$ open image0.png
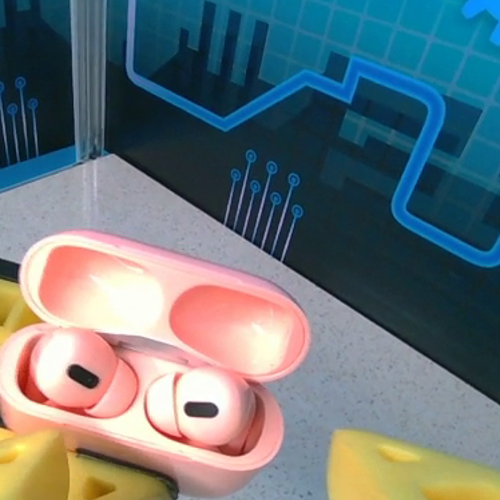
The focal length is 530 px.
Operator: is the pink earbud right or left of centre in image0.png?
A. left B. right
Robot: A
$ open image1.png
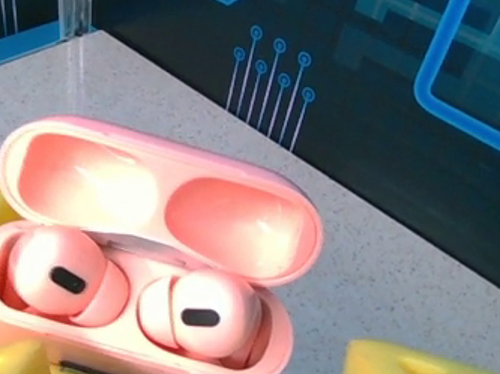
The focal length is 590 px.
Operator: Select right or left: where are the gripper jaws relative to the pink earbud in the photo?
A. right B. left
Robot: A
